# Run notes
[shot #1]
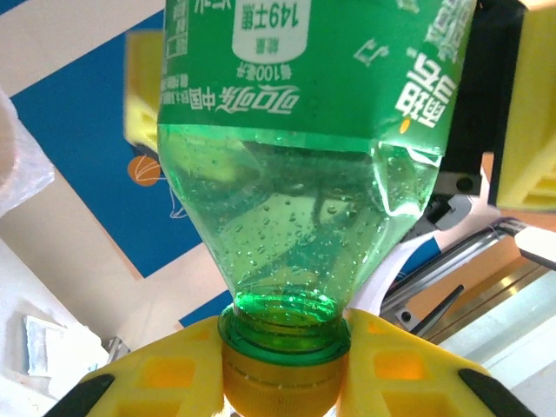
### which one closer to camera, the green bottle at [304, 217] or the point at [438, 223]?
The green bottle at [304, 217]

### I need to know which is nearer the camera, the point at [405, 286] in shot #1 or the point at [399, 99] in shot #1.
The point at [399, 99] in shot #1

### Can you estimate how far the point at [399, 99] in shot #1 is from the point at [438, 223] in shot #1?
207 mm

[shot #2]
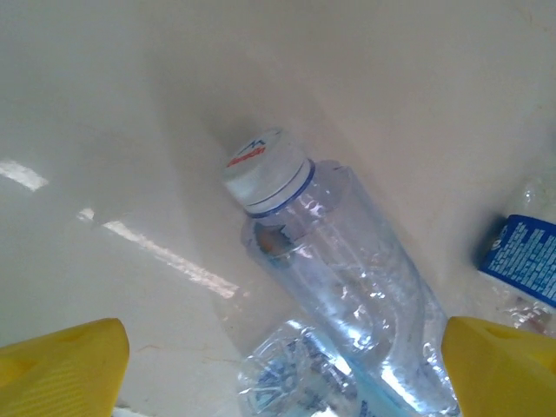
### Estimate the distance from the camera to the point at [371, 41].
156 mm

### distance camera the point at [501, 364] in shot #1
1448 mm

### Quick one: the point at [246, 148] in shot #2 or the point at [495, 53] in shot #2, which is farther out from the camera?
The point at [495, 53] in shot #2

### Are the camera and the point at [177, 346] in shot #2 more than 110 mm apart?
Yes

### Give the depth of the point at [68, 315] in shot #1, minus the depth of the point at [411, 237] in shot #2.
434 mm

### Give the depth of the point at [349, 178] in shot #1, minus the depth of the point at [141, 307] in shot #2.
-105 mm

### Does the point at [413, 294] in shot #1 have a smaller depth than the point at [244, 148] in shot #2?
No

